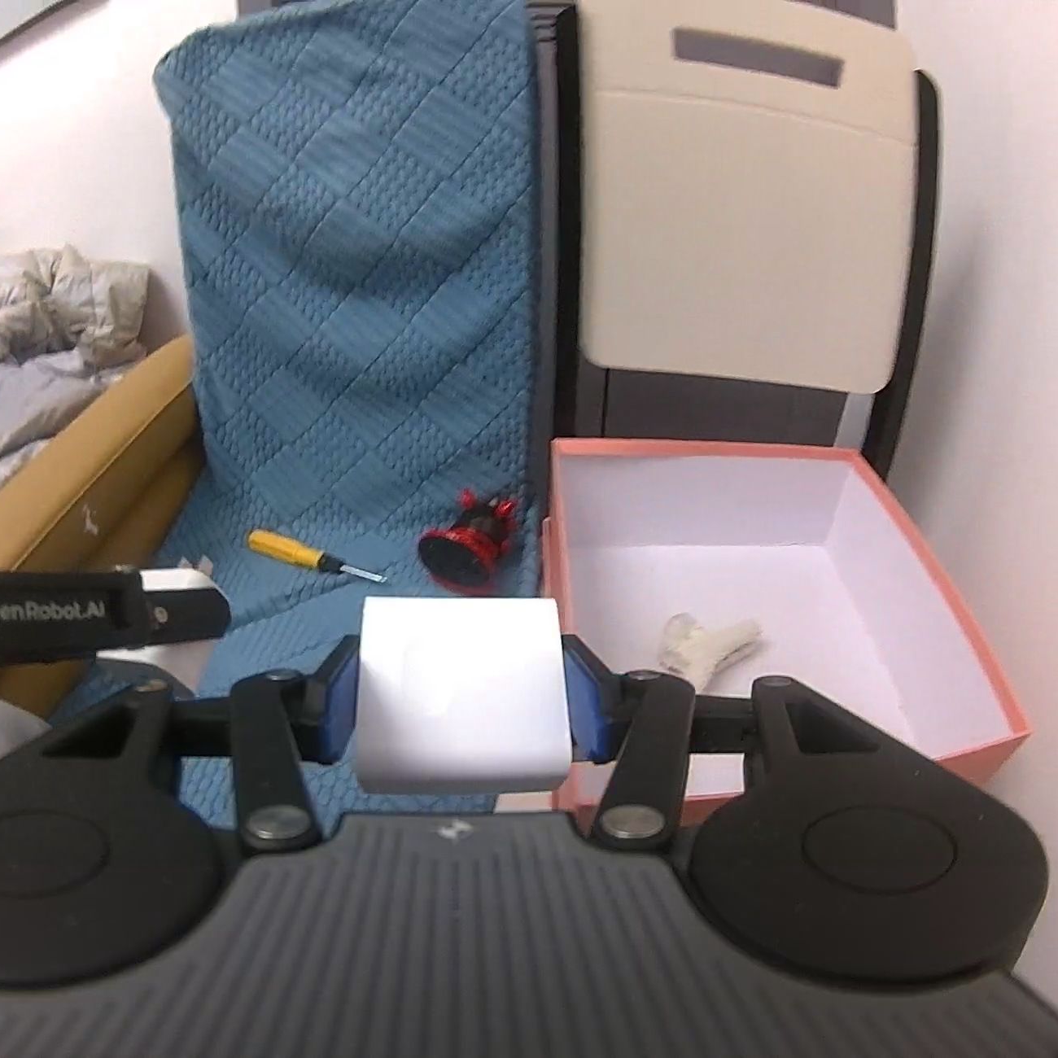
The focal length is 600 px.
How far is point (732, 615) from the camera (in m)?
0.487
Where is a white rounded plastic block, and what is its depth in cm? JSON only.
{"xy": [463, 706], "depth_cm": 11.6}
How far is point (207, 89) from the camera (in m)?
0.406
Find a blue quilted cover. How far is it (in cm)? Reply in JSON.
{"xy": [355, 145], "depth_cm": 40.8}
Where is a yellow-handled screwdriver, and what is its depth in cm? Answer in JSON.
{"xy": [273, 545], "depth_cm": 55.8}
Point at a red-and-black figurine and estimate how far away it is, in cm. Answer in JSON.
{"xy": [463, 553], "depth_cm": 49.7}
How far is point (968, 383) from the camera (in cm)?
44.8
